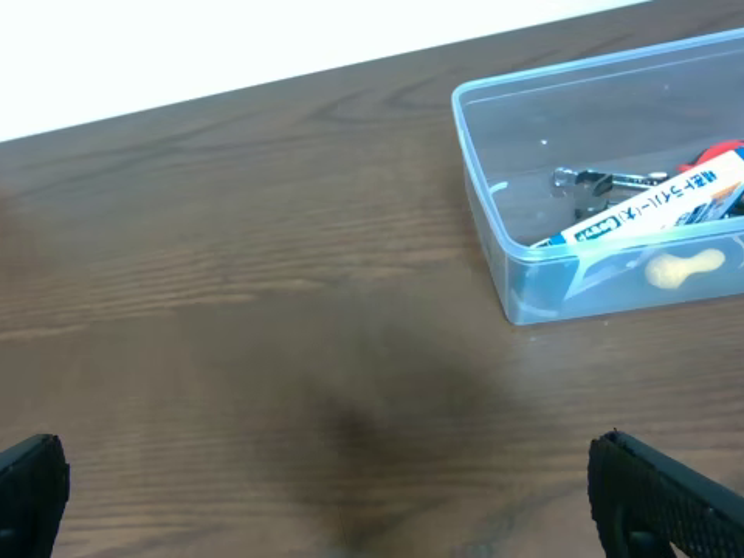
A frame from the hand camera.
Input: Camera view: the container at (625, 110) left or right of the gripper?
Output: right
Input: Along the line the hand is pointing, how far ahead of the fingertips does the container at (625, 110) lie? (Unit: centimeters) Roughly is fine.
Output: roughly 37 cm
